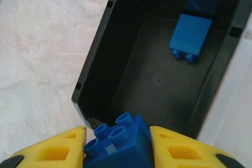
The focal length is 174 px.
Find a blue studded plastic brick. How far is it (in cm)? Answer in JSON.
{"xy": [117, 147], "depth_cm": 7.5}
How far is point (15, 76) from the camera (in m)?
0.359
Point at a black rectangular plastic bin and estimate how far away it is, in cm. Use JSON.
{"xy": [96, 75], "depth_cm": 18.7}
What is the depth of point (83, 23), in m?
0.290
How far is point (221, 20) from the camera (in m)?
0.168
